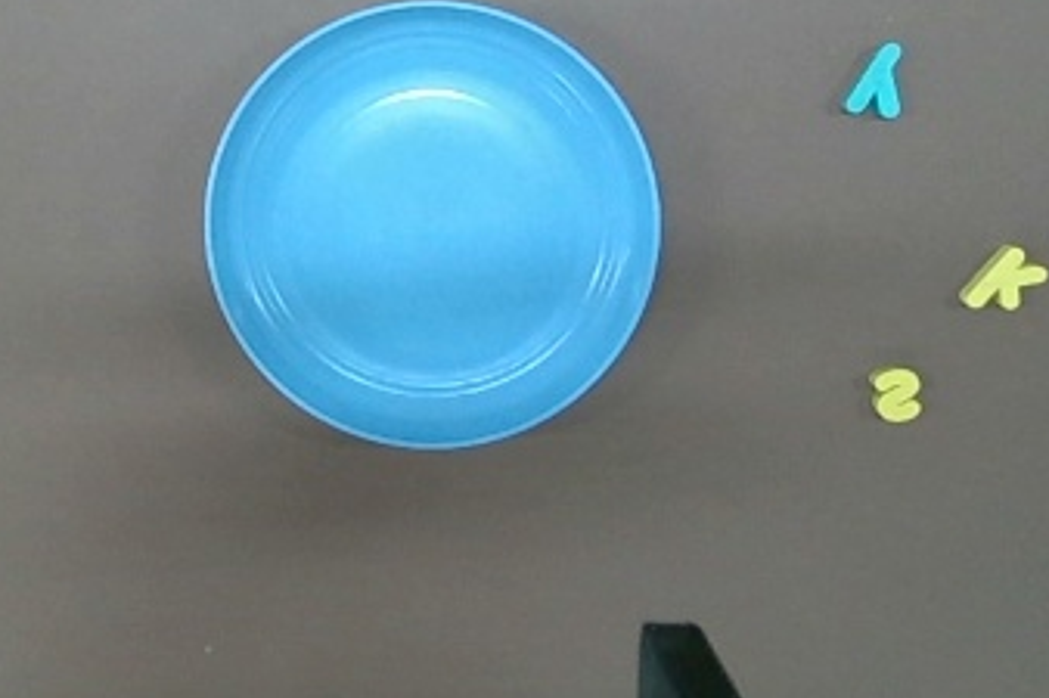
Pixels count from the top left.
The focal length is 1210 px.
- estimated width of the blue plate @ (432,237): 19.8 cm
- sensor-to-blue plate @ (432,237) distance: 54.3 cm
